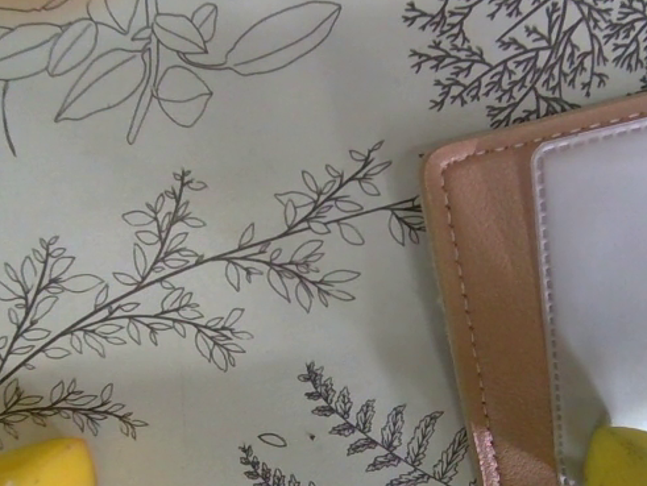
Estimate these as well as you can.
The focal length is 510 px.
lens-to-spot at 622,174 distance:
0.09 m
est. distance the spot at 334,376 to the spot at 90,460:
0.05 m
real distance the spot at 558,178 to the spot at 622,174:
0.01 m
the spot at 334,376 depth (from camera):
0.09 m
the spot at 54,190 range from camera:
0.09 m
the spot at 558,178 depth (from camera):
0.09 m
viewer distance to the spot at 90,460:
0.09 m
